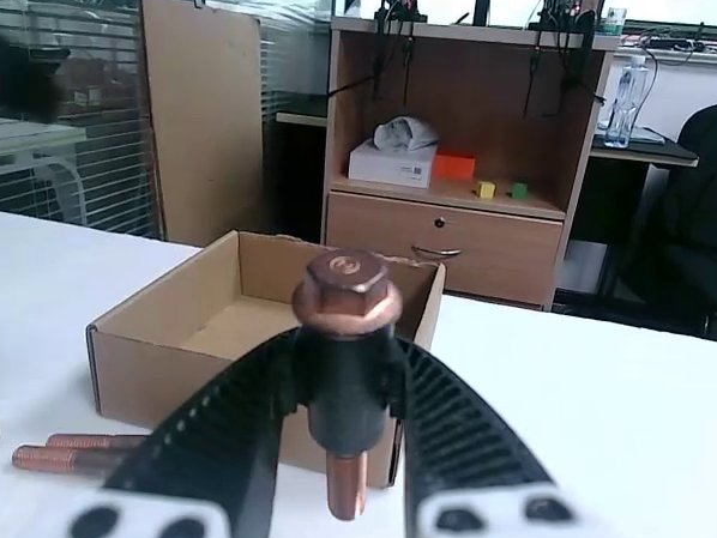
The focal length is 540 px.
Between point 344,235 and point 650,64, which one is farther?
point 650,64

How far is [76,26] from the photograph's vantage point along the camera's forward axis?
1.03 metres

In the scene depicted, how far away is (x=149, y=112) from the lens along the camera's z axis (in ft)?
3.77

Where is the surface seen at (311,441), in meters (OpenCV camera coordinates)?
(-0.022, 0.079, 0.249)

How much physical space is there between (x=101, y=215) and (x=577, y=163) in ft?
3.29

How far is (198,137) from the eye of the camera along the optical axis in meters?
1.33

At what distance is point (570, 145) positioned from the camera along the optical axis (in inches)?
47.17

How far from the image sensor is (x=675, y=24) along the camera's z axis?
1.99 meters

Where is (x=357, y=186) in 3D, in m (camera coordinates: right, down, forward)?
(-0.001, -0.191, 1.243)

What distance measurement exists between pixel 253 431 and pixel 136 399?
19.8cm

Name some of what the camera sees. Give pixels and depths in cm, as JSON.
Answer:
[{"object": "sleeved bolt", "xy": [345, 295], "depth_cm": 10.9}, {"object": "cardboard box", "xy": [140, 351], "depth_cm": 25.7}]

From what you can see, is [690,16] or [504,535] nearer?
[504,535]

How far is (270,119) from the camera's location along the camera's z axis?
176.5 cm

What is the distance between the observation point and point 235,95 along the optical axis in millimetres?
1490

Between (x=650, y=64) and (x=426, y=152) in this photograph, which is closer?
(x=426, y=152)

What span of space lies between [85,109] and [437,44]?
0.83m

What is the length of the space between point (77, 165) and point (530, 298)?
39.44 inches

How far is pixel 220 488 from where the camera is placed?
83 millimetres
